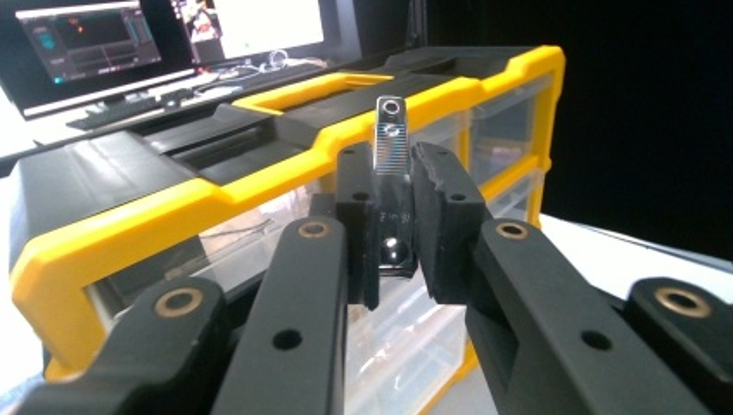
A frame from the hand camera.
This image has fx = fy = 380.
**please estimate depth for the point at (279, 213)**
17.6 centimetres.

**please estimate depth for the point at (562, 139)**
105.1 centimetres.

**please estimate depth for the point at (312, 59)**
170.7 centimetres.

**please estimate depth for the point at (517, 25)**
102.9 centimetres.

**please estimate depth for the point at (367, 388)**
28.0 centimetres.

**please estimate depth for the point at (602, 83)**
92.0 centimetres.

